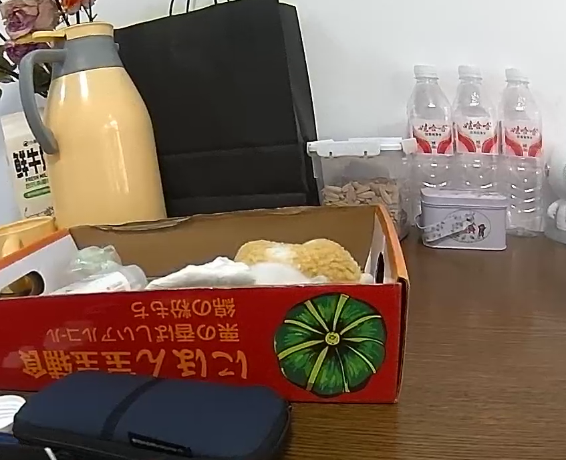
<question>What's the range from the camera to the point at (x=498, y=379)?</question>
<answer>About 27.9 centimetres</answer>
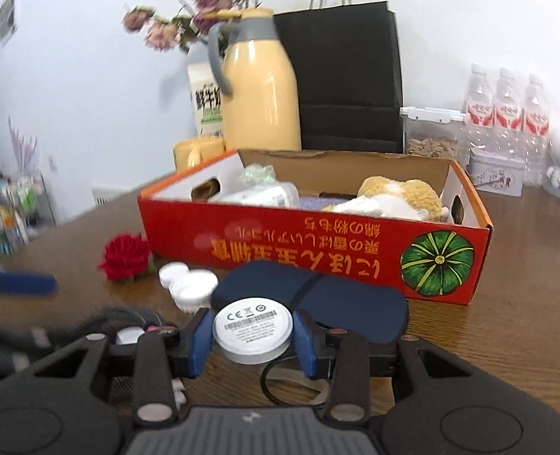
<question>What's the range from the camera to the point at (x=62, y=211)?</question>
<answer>About 150.2 centimetres</answer>
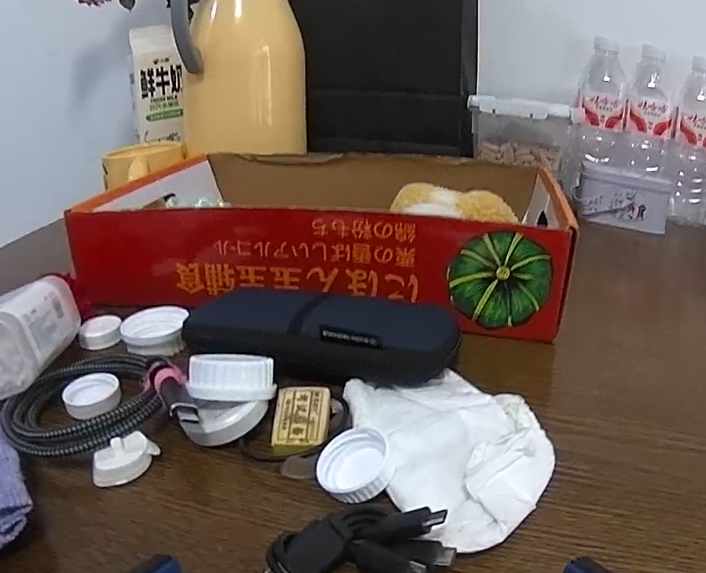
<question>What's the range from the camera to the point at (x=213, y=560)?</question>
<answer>About 17.9 centimetres</answer>
